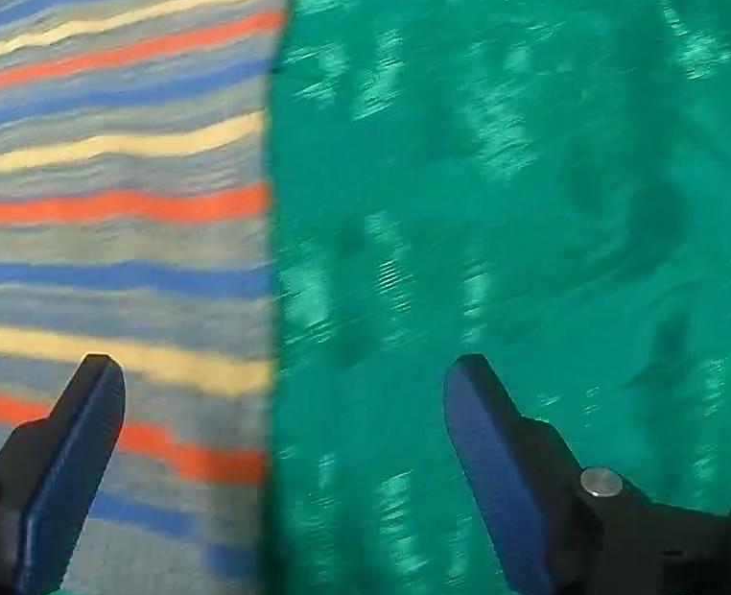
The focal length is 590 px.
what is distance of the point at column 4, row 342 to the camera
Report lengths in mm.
about 193 millimetres

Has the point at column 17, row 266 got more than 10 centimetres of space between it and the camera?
yes

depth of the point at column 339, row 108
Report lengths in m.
about 0.207 metres

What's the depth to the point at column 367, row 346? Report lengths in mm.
about 178 millimetres

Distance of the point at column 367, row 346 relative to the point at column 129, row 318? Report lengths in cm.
about 8.1 centimetres

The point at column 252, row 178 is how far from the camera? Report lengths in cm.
about 19.9 centimetres

